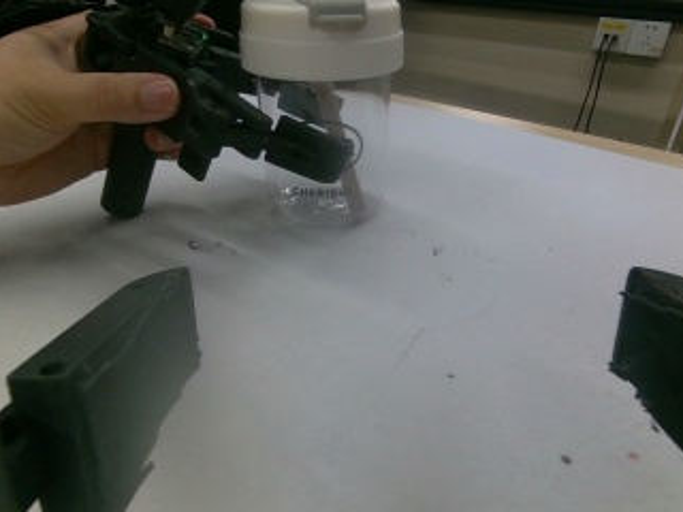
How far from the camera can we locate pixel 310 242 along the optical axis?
0.258m

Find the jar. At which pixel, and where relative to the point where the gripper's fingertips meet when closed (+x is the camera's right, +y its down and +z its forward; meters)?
(323, 190), offset (-0.024, -0.041, 0.135)

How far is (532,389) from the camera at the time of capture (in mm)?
167

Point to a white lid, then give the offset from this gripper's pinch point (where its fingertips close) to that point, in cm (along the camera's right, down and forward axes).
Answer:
(321,37), offset (-2.3, -10.1, 8.9)

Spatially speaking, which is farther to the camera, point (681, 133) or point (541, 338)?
point (681, 133)

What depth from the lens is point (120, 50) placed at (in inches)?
8.04

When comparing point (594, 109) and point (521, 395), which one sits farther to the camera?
point (594, 109)

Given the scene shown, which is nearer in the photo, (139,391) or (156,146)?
(139,391)

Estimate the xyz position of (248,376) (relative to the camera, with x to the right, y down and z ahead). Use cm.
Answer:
(-3.5, 4.5, 17.7)

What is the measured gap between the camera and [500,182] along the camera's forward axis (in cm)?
32.0

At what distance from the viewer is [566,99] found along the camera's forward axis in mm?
1348

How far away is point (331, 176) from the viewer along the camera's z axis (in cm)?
23.0

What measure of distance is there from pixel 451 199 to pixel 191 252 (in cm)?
16.2

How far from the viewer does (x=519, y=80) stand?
1.404 m

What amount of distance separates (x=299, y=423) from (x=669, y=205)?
274mm

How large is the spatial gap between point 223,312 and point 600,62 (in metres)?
1.416

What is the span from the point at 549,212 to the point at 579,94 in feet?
4.158

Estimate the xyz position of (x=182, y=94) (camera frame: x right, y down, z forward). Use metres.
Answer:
(-0.067, -0.068, 0.200)

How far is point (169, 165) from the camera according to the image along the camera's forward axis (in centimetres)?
35.3
